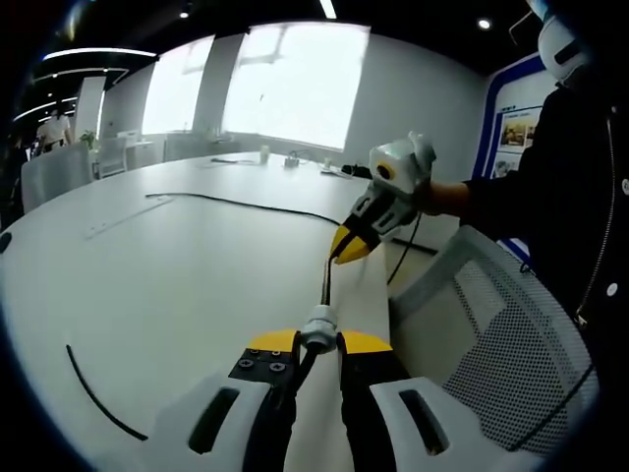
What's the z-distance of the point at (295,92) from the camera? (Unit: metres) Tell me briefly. About 2.08 metres from the camera.
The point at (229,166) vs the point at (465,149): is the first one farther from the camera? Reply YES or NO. NO
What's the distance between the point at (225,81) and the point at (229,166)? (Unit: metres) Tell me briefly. Best guess: 2.34 metres.
